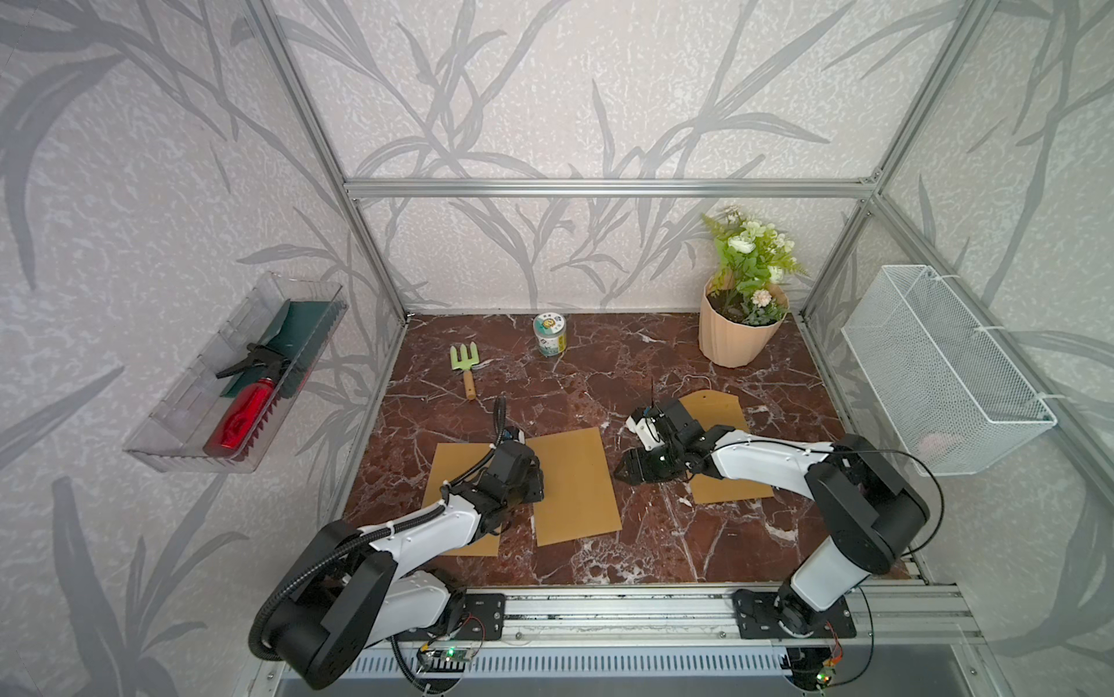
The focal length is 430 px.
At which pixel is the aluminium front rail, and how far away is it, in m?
(889, 620), 0.755 m
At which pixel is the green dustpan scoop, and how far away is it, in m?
(302, 323), 0.763 m
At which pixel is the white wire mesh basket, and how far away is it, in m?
(965, 409), 0.622 m
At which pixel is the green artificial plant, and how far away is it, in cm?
(755, 261), 92.8 cm
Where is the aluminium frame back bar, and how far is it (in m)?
(865, 187), 0.953 m
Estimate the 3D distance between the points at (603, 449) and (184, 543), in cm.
70.5
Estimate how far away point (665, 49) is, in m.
0.780
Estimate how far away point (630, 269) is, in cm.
116.3
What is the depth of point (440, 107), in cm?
84.7
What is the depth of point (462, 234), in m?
1.073
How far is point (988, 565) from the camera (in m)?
0.719
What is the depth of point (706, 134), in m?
0.898
